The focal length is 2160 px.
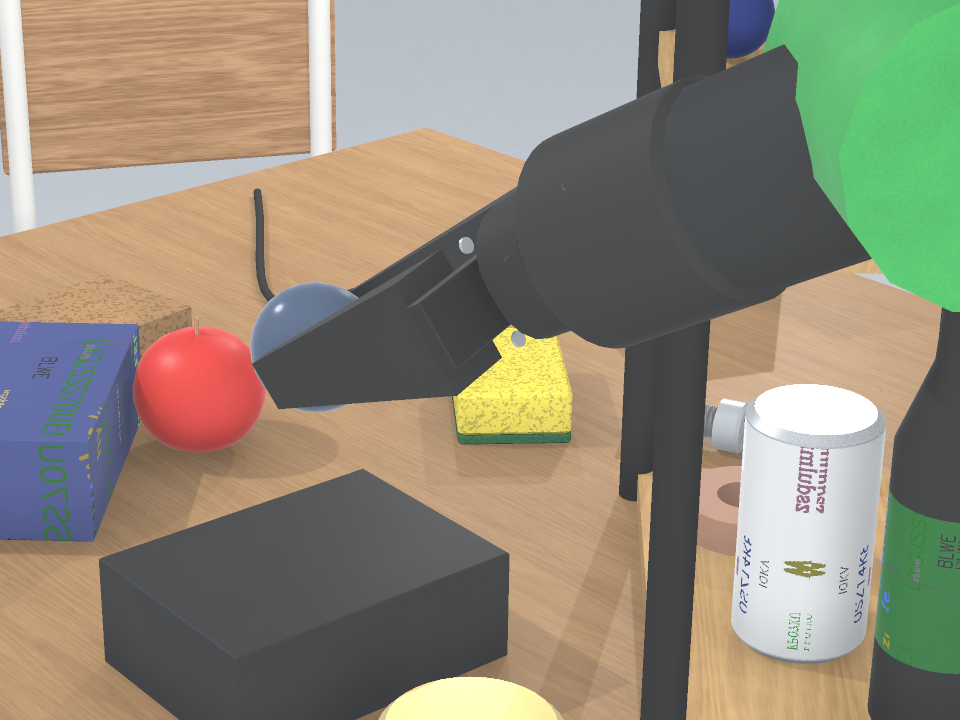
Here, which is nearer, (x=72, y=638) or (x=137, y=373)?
(x=72, y=638)

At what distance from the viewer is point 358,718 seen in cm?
102.3

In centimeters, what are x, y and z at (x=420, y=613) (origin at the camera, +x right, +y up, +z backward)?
(-2.8, -12.1, -102.7)

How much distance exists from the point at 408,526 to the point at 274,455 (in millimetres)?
225

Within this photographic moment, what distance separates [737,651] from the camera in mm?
1051

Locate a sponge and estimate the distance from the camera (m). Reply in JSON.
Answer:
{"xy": [517, 396], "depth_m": 1.291}

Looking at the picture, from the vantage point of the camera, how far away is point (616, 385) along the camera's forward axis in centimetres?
138.5

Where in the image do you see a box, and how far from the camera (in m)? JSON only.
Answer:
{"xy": [305, 606], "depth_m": 1.003}

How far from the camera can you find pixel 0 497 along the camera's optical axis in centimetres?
117.1

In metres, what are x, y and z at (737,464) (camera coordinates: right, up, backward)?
(0.153, -0.062, -1.282)

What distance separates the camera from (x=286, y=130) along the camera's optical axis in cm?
275.2

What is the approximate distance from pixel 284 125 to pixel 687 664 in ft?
6.26

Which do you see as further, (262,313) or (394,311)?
(262,313)

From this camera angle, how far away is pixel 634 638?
109.5 cm

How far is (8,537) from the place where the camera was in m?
1.18

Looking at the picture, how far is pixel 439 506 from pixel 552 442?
0.11 meters

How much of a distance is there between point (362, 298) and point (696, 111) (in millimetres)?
131

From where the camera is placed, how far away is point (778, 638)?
1.03 metres

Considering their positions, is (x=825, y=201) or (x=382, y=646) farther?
(x=382, y=646)
